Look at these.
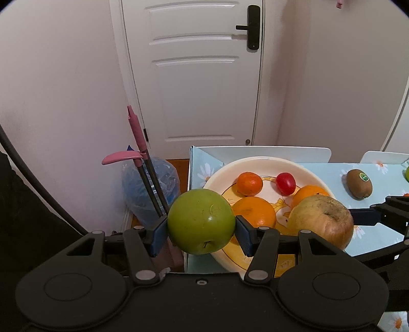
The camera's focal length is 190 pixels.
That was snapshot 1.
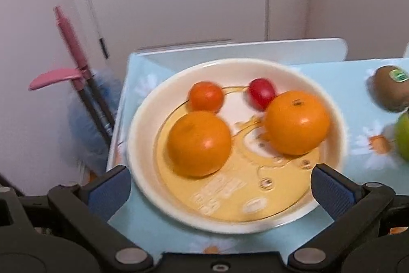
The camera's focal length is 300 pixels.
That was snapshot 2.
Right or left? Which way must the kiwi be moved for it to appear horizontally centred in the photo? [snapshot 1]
left
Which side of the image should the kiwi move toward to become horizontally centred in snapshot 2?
left
